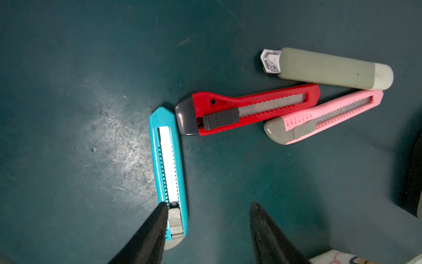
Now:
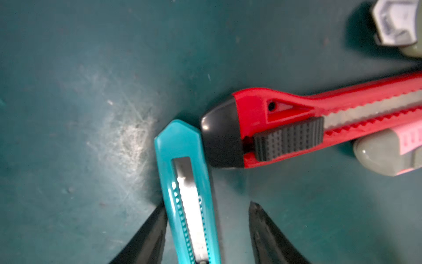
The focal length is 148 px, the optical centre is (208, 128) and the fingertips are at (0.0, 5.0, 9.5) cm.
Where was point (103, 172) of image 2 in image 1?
[116, 138]
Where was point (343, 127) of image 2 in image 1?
[252, 114]
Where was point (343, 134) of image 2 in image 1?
[252, 118]
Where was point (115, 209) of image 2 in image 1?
[122, 163]
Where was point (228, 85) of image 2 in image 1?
[190, 90]
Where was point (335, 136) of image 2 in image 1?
[248, 119]
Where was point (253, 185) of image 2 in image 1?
[208, 151]
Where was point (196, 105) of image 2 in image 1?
[173, 100]
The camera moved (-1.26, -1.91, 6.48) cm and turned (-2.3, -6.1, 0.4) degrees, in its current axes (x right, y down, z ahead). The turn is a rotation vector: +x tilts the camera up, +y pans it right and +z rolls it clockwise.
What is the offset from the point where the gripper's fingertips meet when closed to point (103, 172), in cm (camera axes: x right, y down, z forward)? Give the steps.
In image 1: (116, 138)
Lens distortion: small
Corrected for the turn = (116, 138) rotated by (2.3, 6.1, -0.4) degrees = (137, 132)
Shift in y = 132 - 172 = -40 px
Pixels from centre = 132 - 128 = 4 px
Depth = (focal length * move down - pixels from centre * move ahead) / shift = (148 * (-1.91) - 4 * 6.48) / (-40) = (-282.68 - 25.92) / (-40) = -308.6 / (-40) = 7.7 cm
Right of the camera ~ -5.5 cm
Down from the camera ~ 2.1 cm
From the fingertips = (right, down, depth) - fingertips = (-5.5, 2.1, 7.7) - (0.0, 5.0, 9.5) = (-5.5, -2.9, -1.8) cm
Between the fingers? no
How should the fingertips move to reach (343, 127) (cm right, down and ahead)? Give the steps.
In image 1: (252, 114)
Lens distortion: small
Corrected for the turn = (252, 114) rotated by (2.3, 6.1, -0.4) degrees = (270, 107)
Shift in x = 270 - 343 = -73 px
Pixels from centre = 270 - 208 = 62 px
Depth = (focal length * move right - pixels from centre * move ahead) / shift = (148 * (-1.26) - 62 * 6.48) / (-73) = (-186.48 - 401.76) / (-73) = -588.24 / (-73) = 8.1 cm
Right of the camera = (x - centre x) * depth / focal length = (343 - 208) * 8.1 / 148 = 7.4 cm
Down from the camera = (y - centre y) * depth / focal length = (127 - 128) * 8.1 / 148 = -0.1 cm
From the fingertips = (right, down, depth) - fingertips = (7.4, -0.1, 8.1) - (0.0, 5.0, 9.5) = (7.4, -5.1, -1.4) cm
Between the fingers? no
